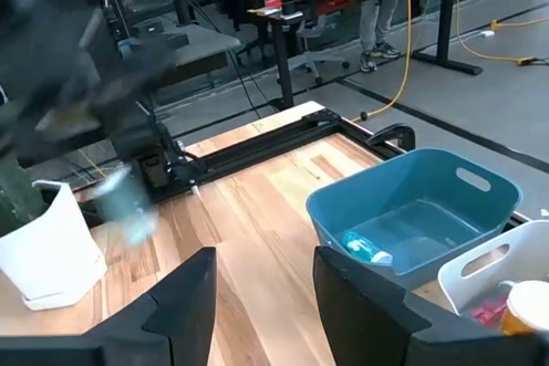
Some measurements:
To point my fingers straight at the white cap at pixel (542, 304), up or down in my image?
Answer: Down.
How much reach is still needed along the approach axis to get level with the white bin at pixel (542, 258)? Use centimetres. Round it.
Answer: 21 centimeters.
On which side, left or right, of the fingers is the white cap at pixel (542, 304)?
Answer: Right.
how far do I still have to push forward to be even with the white cap at pixel (542, 304)
Use centimetres. Round it.
Answer: 14 centimeters.
The white bin at pixel (542, 258) on the left side of the tool? Answer yes or no.
Answer: No.
